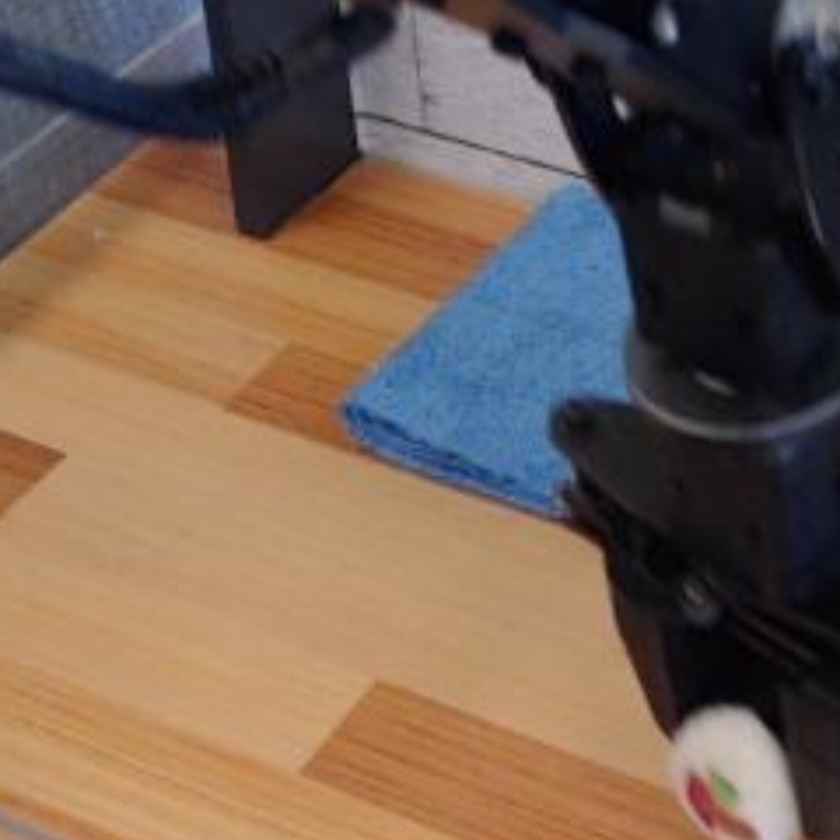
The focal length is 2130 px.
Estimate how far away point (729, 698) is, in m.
0.424
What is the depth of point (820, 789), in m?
0.386
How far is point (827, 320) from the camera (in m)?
0.323
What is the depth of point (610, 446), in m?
0.385
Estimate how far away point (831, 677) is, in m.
0.365
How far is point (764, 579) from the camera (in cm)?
35.6
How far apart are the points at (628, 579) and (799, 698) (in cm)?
4.1
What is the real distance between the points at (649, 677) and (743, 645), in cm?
2.2
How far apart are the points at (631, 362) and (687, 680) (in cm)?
9.2
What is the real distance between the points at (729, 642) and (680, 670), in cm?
1.4
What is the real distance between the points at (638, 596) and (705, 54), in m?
0.146
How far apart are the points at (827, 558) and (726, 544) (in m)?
0.017
